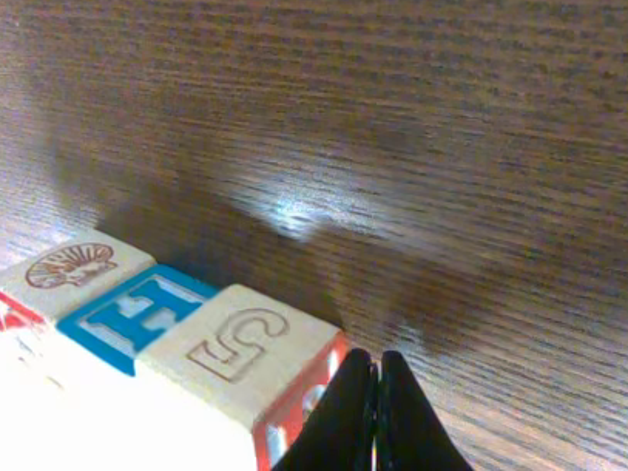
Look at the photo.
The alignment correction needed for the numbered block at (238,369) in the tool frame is 2.5 cm left and 0.1 cm up.
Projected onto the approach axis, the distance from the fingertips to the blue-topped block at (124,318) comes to 1.9 cm.
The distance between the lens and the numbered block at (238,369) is 9.4 cm.
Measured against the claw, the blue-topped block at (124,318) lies left.
